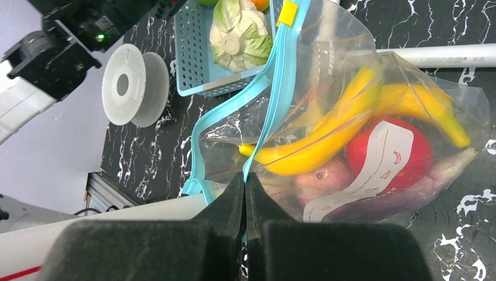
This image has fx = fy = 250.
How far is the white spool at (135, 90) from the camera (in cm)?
58.1
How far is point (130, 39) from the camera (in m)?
0.727
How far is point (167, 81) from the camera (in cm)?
61.8
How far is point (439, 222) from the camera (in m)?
0.314
